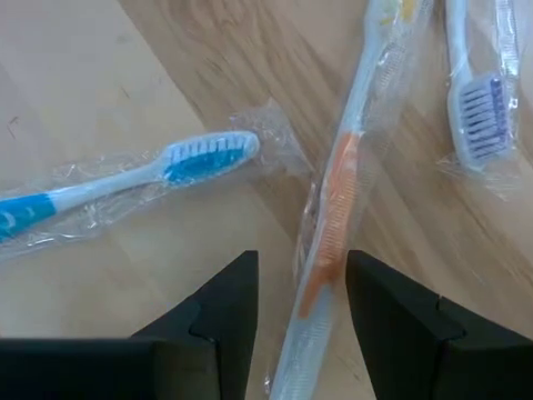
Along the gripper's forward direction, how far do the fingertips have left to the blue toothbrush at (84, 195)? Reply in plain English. Something like 1 centimetre.
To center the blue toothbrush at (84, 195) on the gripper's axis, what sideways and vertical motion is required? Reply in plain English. Roughly 7 centimetres to the left and 2 centimetres up.
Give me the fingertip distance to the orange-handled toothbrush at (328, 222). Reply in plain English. 2 centimetres away.
